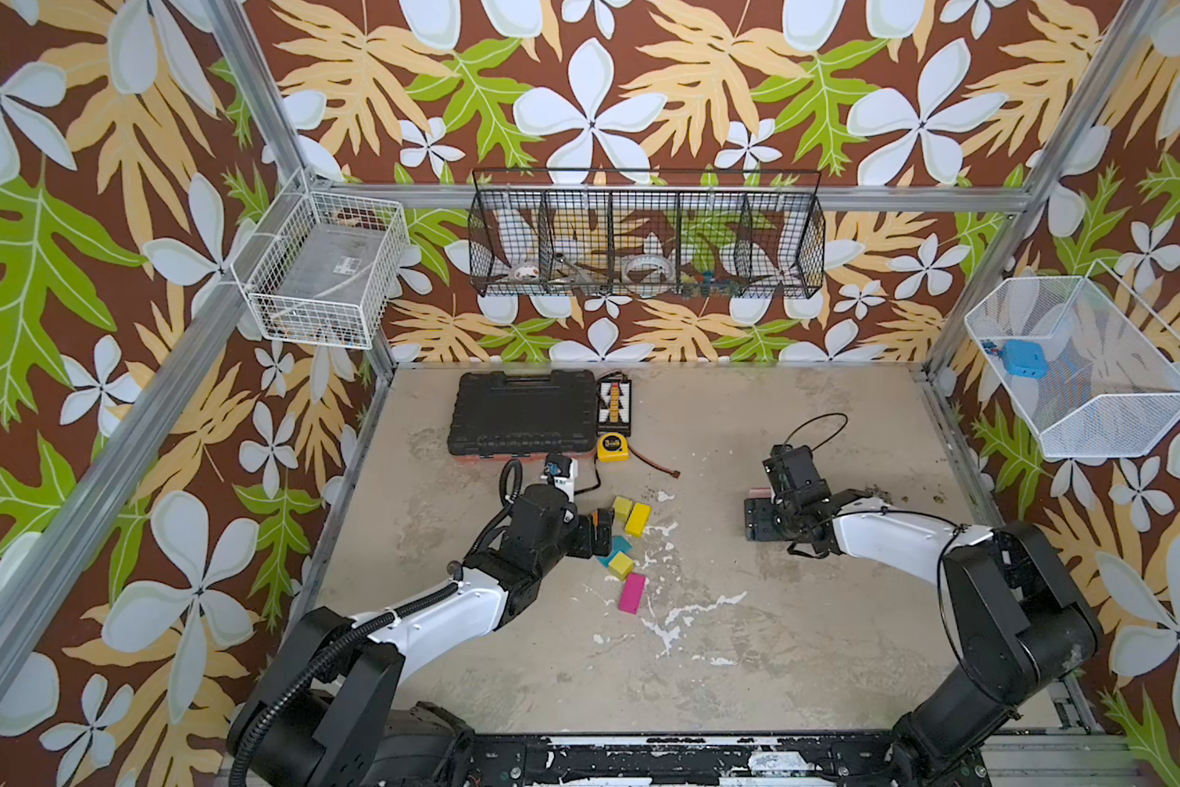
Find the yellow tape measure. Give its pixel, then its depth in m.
(612, 446), 1.068 m
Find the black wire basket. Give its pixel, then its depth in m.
(571, 232), 1.007 m
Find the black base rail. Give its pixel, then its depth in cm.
(842, 769), 75.5 cm
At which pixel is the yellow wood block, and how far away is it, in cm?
(635, 527), 97.6 cm
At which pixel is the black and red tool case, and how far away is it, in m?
(497, 415), 1.097 m
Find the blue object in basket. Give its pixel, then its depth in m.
(1022, 359), 0.875 m
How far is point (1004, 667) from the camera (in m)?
0.472
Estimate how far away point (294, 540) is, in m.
0.934
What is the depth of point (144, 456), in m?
0.599
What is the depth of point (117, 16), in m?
0.608
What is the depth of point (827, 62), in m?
0.806
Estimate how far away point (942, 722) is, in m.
0.612
